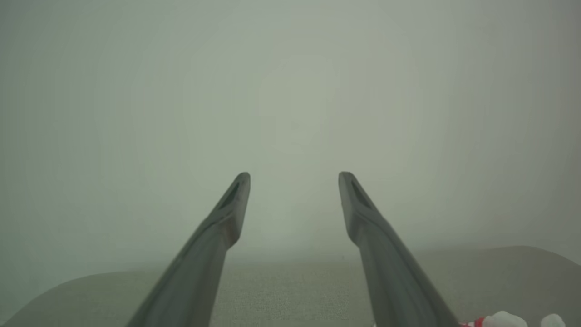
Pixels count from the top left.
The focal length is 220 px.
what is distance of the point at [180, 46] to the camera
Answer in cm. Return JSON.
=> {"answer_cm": 42.6}
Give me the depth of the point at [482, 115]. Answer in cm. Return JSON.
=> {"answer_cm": 55.6}
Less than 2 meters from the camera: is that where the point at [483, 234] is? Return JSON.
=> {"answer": true}
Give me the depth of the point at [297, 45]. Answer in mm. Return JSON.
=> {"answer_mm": 456}
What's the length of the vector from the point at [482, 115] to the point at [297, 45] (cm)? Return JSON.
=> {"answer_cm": 50.6}
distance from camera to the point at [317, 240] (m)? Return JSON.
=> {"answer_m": 0.585}
